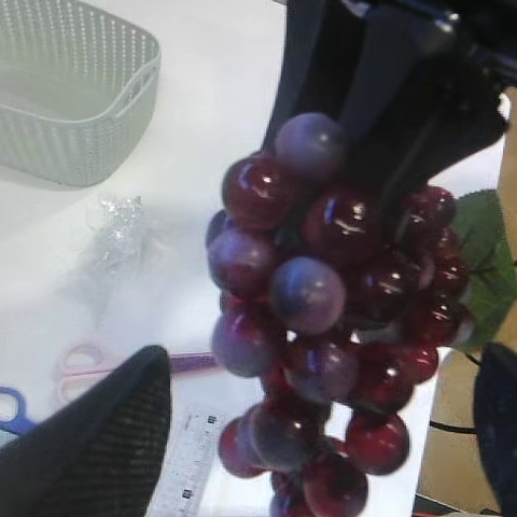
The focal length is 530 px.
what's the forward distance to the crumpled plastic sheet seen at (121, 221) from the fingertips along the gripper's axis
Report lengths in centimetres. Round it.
about 34 cm
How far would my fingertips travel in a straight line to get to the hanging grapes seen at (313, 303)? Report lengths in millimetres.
about 19 mm
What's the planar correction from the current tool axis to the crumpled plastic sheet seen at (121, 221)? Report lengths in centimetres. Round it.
left by 17 cm, down by 8 cm
